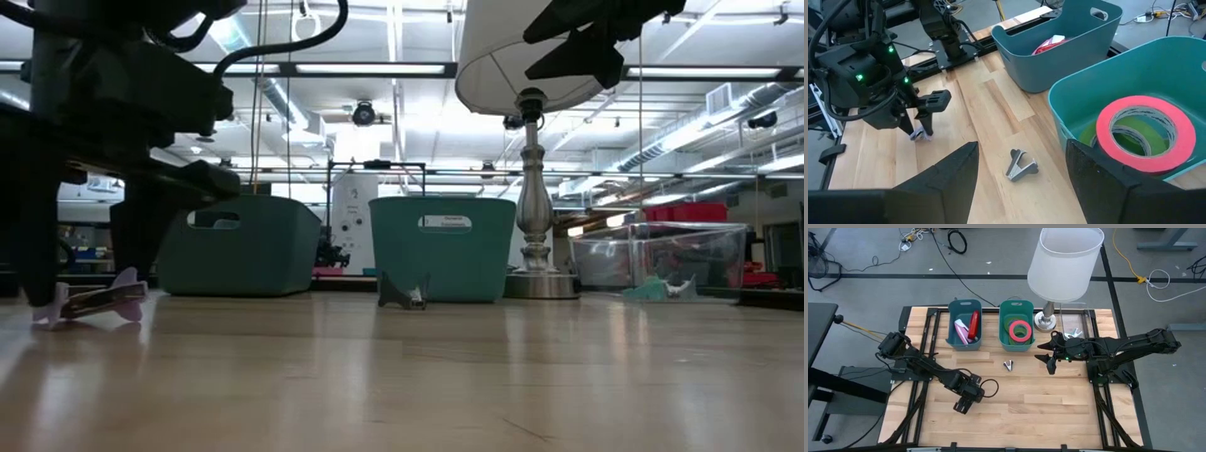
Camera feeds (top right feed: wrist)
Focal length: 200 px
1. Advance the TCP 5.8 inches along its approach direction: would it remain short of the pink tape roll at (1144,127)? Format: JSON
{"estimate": true}
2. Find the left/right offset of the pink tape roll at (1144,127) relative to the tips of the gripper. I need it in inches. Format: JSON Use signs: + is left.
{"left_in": -8.1}
